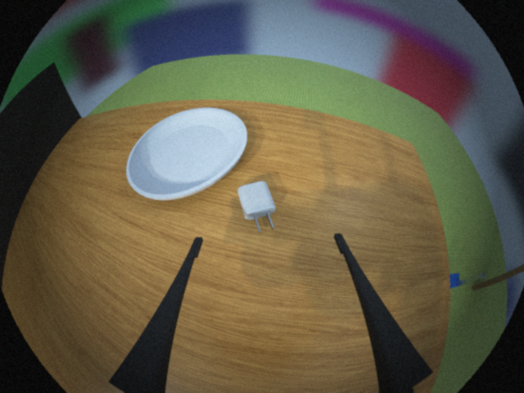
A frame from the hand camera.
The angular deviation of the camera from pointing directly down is 31°.
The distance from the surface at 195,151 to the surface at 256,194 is 4.6 in.
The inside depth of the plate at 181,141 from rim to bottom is 0.7 in.
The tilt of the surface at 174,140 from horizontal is 0°.
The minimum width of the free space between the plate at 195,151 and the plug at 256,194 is 0.8 in.
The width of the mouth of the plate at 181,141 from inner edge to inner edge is 6.6 in.
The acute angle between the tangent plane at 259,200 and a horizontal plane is 0°.
